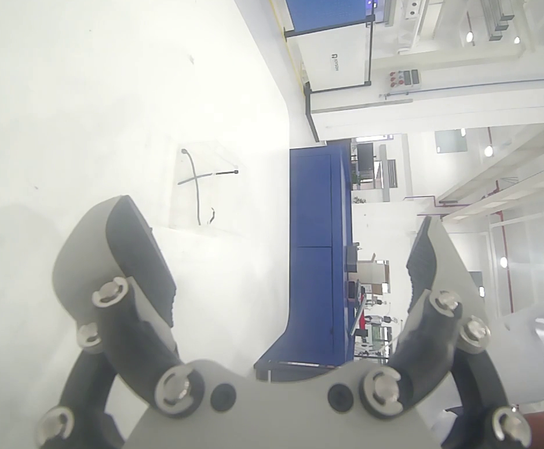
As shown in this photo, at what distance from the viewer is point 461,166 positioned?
20.881 ft

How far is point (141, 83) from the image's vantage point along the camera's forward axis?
243 mm

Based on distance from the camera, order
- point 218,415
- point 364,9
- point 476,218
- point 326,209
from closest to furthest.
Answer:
point 218,415
point 326,209
point 364,9
point 476,218

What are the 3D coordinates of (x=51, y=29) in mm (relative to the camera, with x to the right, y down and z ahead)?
(-143, -125, 167)

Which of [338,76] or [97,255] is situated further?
[338,76]

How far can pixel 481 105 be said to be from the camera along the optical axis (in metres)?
3.903

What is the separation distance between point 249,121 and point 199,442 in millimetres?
488

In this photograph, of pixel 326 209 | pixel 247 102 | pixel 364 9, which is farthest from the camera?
pixel 364 9

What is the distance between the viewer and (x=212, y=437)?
5.5cm

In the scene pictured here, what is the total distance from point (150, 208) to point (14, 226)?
108mm

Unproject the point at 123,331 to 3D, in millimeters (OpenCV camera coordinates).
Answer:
(-39, 28, 75)

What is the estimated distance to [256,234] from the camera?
0.514 m

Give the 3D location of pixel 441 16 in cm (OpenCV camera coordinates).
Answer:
(321.1, -394.5, 466.9)

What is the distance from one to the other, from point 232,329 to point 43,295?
27.3cm

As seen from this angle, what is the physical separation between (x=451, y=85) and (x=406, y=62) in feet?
2.572

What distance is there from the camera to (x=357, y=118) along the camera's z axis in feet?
15.037

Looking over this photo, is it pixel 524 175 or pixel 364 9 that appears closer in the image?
pixel 364 9

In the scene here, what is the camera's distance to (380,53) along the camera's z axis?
464.5cm

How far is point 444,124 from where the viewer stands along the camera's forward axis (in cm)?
441.3

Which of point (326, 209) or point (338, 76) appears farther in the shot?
point (338, 76)

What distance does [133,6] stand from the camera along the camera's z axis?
0.229 meters

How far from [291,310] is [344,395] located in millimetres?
744

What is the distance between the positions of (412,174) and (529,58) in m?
3.445
